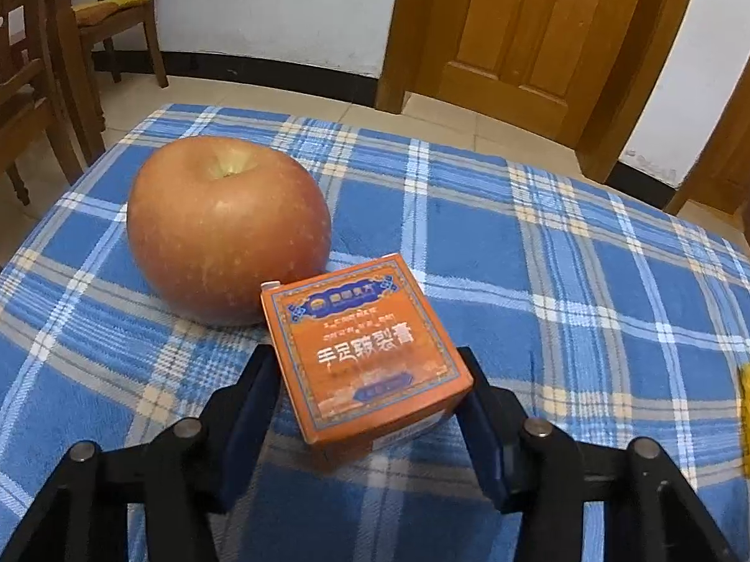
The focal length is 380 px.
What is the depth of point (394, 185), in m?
0.211
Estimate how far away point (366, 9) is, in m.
1.128
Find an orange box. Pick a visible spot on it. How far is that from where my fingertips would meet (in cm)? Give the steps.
Where the fingertips would meet: at (367, 356), depth ≈ 13.1 cm
Orange box: at (371, 367), depth ≈ 9.1 cm
Ahead = object depth - fingertip depth = 9.1 - 13.1 = -4.0 cm
Right of the fingertips ≈ 0.1 cm
Down from the fingertips ≈ -0.8 cm
Straight-line distance = sqrt(ahead^2 + right^2 + down^2) = sqrt((-4.0)^2 + 0.1^2 + (-0.8)^2) = 4.1 cm
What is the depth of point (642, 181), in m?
1.261
